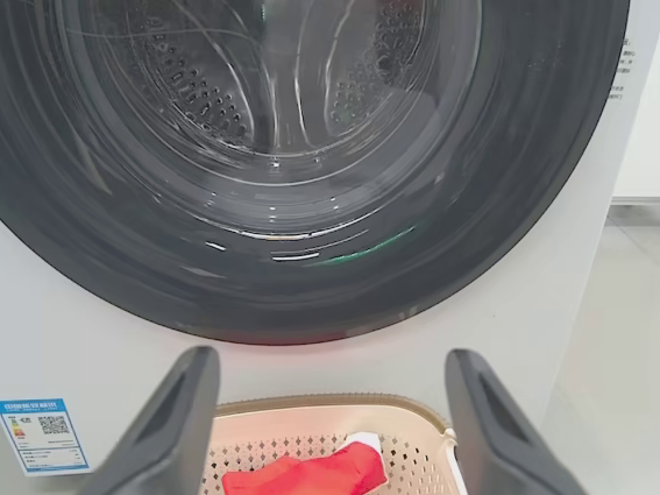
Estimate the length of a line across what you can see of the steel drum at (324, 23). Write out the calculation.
True size ≈ 27.5 cm
Opposite edges: (95, 27), (476, 22)
Apparent size = √((476 - 95)² + (27 - 22)²) = 381 px
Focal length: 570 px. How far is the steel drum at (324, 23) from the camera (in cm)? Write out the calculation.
Depth = focal length · true size / apparent size = 570 · 27.5 / 381 = 41.1 cm
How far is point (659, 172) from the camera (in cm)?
117.3
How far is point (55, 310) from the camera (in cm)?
49.7
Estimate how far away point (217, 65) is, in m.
0.441
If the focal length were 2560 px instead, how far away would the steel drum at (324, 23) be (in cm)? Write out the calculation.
Depth = focal length · true size / apparent size = 2560 · 27.5 / 381 = 184.8 cm
